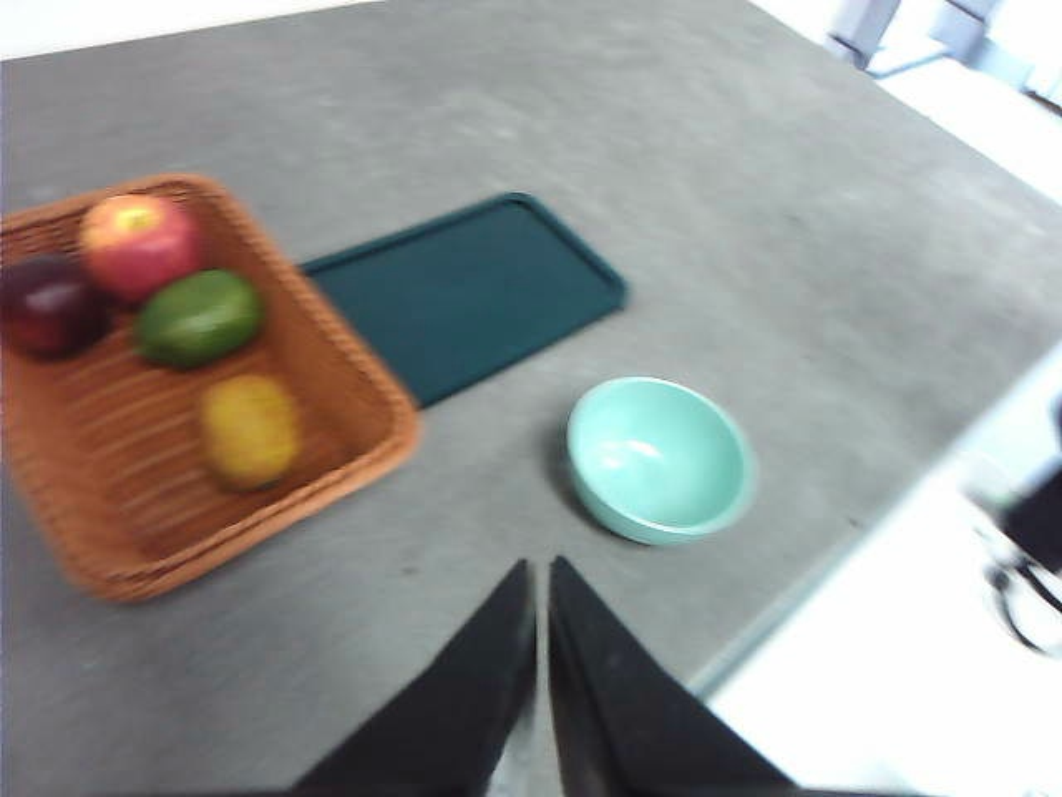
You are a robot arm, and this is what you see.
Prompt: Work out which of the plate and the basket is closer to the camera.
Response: the basket

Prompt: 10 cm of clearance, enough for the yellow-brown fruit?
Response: yes

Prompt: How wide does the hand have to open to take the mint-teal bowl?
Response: 12.0 cm

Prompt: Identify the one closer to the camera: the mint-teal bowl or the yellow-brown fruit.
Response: the yellow-brown fruit

